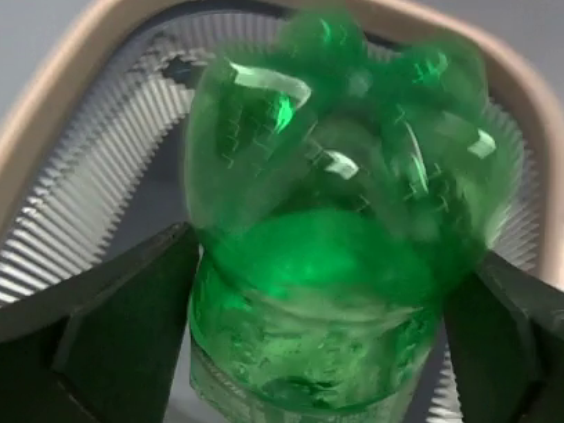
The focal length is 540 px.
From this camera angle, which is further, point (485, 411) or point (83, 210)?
point (83, 210)

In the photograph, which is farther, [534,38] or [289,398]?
[534,38]

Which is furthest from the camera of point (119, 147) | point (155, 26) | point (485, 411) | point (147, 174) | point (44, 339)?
point (147, 174)

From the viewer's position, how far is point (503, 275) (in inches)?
3.94

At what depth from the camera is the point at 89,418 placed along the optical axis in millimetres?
95

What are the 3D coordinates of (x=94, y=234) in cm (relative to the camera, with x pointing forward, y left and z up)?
(32.3, 10.6, -1.3)

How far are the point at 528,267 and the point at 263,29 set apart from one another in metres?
0.20

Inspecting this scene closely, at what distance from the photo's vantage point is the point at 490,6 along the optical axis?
38.8 cm

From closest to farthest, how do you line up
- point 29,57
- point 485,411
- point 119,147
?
point 485,411 < point 119,147 < point 29,57

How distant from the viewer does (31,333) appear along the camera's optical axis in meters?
0.08

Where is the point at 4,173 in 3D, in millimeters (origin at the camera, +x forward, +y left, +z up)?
(244, 119, 17)

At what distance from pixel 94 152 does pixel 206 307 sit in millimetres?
194

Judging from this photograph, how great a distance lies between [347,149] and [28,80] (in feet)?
1.61

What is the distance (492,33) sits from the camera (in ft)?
1.35

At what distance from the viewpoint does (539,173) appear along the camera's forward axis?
0.846 ft

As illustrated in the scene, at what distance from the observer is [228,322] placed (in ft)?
0.43

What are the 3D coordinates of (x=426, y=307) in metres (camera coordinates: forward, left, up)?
(0.124, -0.033, -0.022)

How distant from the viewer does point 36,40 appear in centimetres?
50.8

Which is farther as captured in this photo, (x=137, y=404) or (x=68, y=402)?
(x=137, y=404)

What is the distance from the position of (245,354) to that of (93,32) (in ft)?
0.66

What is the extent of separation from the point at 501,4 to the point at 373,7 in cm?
15.8

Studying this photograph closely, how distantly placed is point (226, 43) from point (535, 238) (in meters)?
0.21

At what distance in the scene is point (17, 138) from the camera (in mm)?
246
